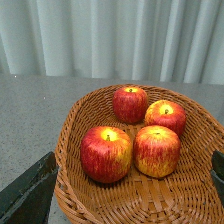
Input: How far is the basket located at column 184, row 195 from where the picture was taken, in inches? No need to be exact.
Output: 9in
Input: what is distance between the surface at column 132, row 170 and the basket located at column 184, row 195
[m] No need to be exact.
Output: 0.08m
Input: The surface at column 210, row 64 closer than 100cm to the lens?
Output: Yep
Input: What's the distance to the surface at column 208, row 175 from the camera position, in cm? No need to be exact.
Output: 26cm
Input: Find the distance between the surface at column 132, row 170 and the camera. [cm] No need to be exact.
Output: 27cm
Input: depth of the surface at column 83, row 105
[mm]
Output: 347mm
